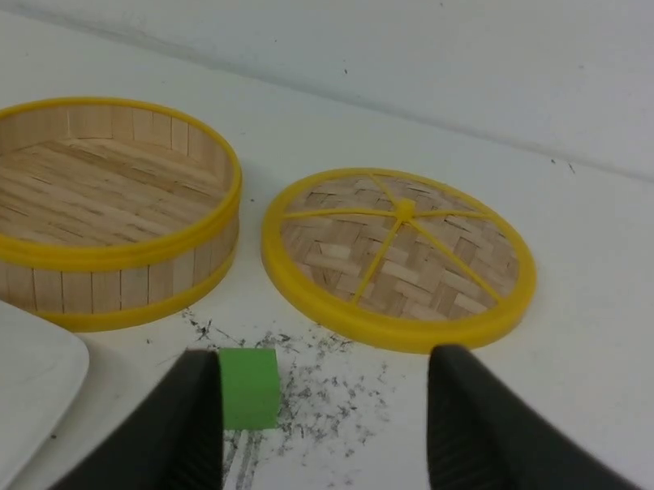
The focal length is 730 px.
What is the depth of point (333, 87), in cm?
83.6
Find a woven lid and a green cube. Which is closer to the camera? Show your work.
Woven lid: pixel (397, 261), depth ≈ 55.1 cm
Green cube: pixel (250, 381), depth ≈ 43.3 cm
Comparison: 43.3 < 55.1
Closer: green cube
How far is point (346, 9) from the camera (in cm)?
78.2
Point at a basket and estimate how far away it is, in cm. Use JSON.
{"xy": [84, 186], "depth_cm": 59.2}
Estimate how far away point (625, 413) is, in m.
0.49
